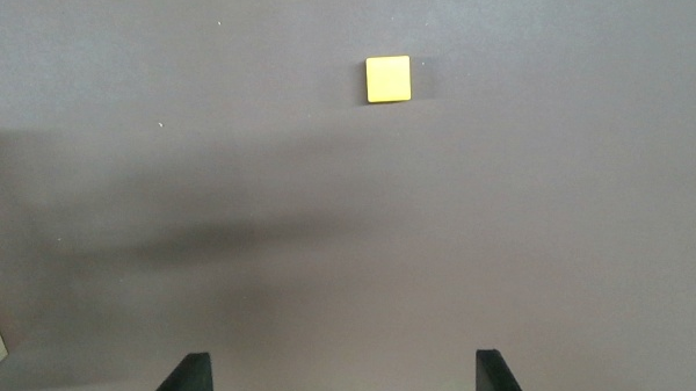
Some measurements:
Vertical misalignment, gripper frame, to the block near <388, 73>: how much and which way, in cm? 15.7 cm up
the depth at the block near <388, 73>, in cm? 52.0 cm
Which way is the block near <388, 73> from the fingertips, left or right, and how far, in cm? 3.0 cm right
